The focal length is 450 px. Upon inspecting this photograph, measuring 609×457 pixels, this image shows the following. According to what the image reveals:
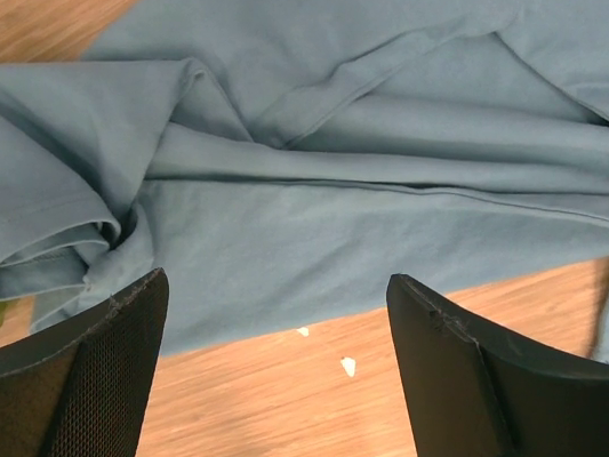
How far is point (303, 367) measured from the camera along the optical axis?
1.040 ft

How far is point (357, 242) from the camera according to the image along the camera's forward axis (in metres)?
0.282

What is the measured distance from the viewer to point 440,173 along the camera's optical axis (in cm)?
26.1

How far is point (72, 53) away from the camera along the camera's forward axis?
0.255m

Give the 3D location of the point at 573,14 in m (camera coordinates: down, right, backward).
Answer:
(-0.110, 0.137, -0.230)

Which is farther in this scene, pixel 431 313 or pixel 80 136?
pixel 80 136

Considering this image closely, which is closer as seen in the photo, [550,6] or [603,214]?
[550,6]

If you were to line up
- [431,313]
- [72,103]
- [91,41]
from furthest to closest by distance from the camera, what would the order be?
[91,41] > [72,103] > [431,313]

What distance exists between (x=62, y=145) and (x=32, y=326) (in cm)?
13.0

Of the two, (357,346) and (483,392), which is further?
(357,346)

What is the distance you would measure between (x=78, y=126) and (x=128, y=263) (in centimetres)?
7.9

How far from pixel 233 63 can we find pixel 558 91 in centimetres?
17.9

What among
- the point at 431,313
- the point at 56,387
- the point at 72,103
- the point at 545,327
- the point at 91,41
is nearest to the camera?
the point at 56,387

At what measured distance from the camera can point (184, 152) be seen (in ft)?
0.880

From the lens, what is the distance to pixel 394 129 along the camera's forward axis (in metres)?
0.256

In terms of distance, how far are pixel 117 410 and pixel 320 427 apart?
26.1 centimetres

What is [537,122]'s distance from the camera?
25.0cm

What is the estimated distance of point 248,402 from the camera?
13.04 inches

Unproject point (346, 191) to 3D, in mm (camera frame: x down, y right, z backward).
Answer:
(-22, 25, -270)

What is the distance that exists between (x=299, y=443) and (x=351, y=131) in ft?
0.775

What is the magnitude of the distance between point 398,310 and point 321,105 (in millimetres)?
152

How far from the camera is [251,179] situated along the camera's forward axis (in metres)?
0.275

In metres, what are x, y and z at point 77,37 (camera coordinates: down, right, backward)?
(-0.110, -0.131, -0.251)
